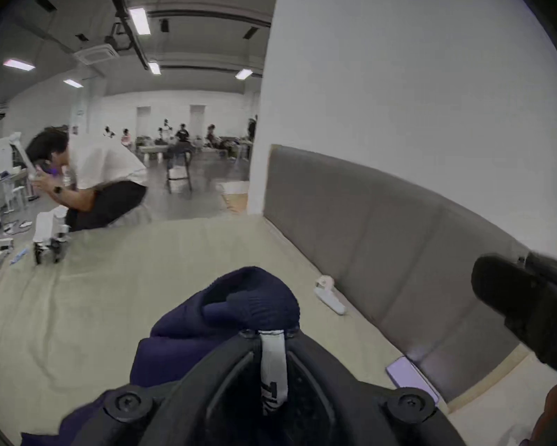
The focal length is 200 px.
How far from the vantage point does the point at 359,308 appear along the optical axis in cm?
50.7

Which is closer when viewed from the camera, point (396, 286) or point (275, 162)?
point (396, 286)

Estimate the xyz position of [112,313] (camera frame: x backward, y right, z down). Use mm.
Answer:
(-348, -422, 221)

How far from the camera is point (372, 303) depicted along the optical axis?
0.466 meters

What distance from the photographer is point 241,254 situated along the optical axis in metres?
0.695

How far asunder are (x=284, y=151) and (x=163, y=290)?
703 mm

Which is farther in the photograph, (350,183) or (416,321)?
(350,183)

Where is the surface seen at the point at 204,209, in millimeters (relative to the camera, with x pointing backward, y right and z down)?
(-2327, -908, -178)

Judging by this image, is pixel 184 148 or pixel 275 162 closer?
pixel 275 162

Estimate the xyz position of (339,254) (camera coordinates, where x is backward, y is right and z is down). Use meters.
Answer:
(-0.578, 0.184, 0.093)

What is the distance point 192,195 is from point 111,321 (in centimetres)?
270.0

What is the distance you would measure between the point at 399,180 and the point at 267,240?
1.808ft

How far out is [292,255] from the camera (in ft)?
2.423

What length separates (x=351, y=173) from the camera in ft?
1.703

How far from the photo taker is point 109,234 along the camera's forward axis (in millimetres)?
669

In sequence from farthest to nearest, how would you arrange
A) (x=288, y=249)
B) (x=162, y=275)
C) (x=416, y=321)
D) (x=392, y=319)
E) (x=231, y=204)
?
(x=231, y=204) → (x=288, y=249) → (x=162, y=275) → (x=392, y=319) → (x=416, y=321)

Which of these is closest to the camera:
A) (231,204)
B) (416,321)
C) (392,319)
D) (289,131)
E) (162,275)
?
(416,321)

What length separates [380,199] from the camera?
44.1 cm

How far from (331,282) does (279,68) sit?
3.922ft

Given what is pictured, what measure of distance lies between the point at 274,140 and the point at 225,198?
5.694 ft

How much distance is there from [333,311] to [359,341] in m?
0.115

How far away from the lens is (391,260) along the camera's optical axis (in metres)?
0.418

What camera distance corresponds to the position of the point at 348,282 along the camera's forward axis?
54.4cm
